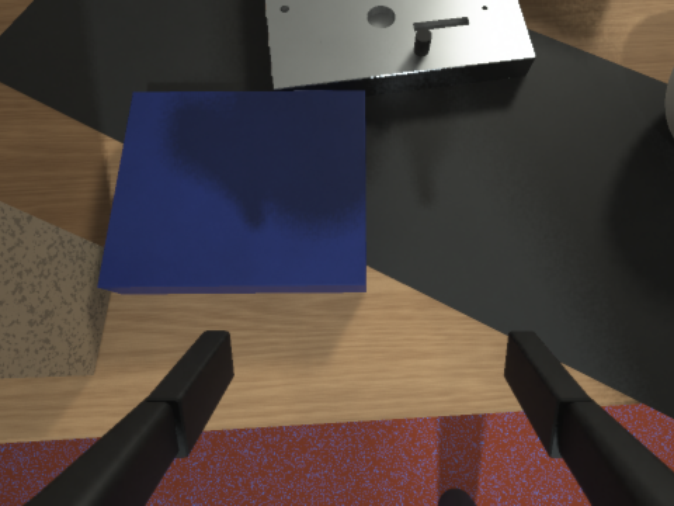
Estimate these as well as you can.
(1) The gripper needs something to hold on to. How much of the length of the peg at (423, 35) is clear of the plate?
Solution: 1.3 cm
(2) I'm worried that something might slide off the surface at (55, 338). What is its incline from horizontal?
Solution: 90 degrees
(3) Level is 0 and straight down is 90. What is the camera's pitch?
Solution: 73 degrees
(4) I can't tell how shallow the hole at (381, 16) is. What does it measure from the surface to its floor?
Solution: 0.6 cm
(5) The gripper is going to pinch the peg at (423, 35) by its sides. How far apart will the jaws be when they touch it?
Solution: 1.1 cm
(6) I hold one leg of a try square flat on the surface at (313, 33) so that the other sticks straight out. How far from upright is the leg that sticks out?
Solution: 0 degrees
